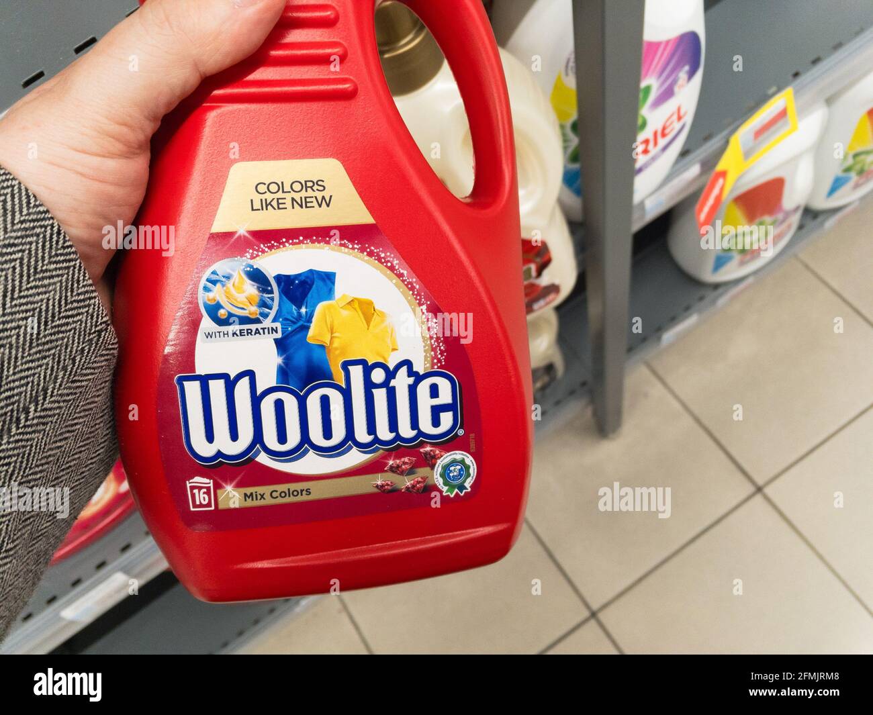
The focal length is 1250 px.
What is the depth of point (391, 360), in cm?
50.3
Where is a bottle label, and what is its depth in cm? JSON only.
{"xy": [310, 366], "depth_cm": 49.5}
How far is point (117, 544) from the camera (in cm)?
68.3
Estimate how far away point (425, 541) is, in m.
0.53
